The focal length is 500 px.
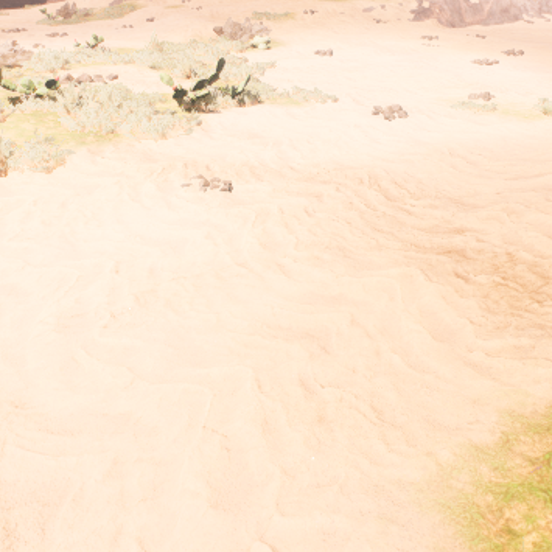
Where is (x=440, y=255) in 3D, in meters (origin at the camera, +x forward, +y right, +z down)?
(3.36, 1.15, -0.14)

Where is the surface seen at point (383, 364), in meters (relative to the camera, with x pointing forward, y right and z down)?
(2.46, 0.54, 0.44)

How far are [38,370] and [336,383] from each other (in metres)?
1.41

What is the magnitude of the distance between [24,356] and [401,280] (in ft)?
7.08

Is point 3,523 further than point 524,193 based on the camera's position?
No

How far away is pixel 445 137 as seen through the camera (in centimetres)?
594

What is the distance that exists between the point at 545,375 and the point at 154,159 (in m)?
4.21

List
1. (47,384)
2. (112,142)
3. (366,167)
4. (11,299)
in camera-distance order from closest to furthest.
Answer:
(47,384) < (11,299) < (366,167) < (112,142)

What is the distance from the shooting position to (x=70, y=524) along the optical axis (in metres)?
1.79

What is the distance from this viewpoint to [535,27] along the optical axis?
59.4 feet

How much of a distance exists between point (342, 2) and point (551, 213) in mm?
15639

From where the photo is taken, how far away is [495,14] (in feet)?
60.2

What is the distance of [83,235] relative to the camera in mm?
3681

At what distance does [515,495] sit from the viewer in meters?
1.64

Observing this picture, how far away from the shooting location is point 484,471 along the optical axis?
1.77 m

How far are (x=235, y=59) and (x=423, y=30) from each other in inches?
325

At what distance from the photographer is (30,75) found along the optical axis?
8.94m

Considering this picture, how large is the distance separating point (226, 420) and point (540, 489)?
1.24 metres

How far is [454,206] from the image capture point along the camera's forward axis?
13.5 ft

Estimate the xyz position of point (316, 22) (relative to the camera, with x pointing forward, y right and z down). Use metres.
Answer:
(14.99, 1.30, -7.79)

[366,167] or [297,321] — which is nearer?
[297,321]

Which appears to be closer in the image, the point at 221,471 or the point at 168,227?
the point at 221,471

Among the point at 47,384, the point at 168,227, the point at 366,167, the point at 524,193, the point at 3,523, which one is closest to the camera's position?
the point at 3,523
